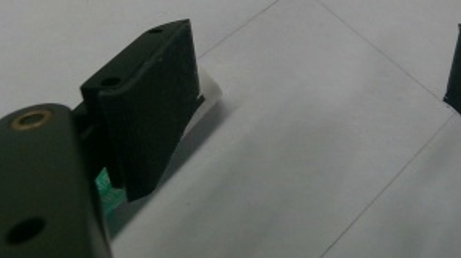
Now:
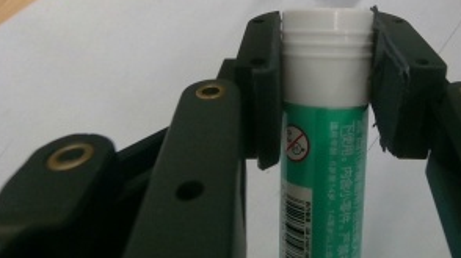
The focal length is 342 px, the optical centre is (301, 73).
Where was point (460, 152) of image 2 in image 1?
on the gripper
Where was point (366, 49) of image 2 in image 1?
moved
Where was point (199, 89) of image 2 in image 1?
on the gripper
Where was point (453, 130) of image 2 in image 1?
on the gripper
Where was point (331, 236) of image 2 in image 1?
moved
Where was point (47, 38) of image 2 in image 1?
out of view
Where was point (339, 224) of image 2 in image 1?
moved
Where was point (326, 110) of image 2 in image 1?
moved
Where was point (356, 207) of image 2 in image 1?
moved
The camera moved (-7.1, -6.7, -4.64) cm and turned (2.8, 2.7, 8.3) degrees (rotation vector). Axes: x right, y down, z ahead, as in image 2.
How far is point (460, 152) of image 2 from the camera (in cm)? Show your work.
In image 1: it moves with the camera, so can't triangulate
Depth ~ 6.8 cm
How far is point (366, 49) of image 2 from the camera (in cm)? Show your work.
In image 1: it moved, so can't triangulate
Depth ~ 9.6 cm
